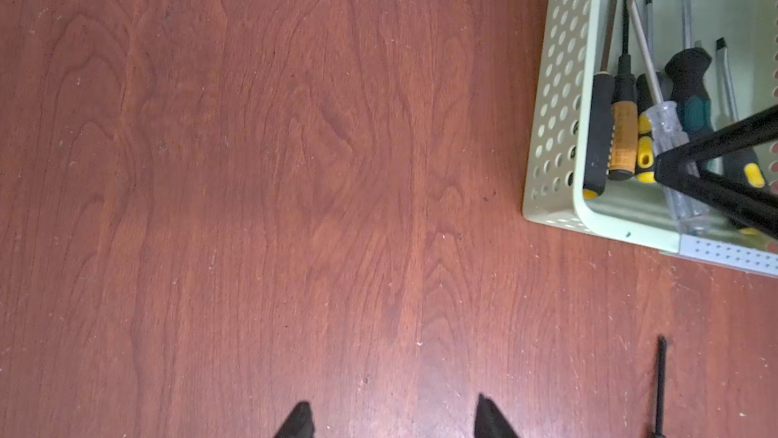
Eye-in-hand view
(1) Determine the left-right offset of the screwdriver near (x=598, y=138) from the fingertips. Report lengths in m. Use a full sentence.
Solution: The lateral move that lines the hand up with the screwdriver near (x=598, y=138) is 0.150 m right.
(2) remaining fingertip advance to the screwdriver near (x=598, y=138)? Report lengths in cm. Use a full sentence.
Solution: Measured along the approach axis, the fingertips are short of the screwdriver near (x=598, y=138) by 19.2 cm.
